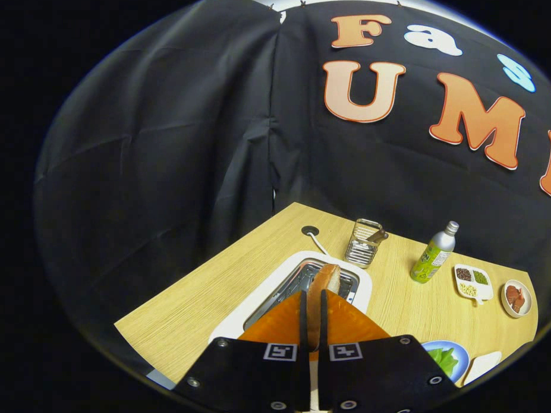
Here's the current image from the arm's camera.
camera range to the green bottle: 0.31 metres
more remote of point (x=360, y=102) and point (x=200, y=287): Point (x=360, y=102)
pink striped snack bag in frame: No
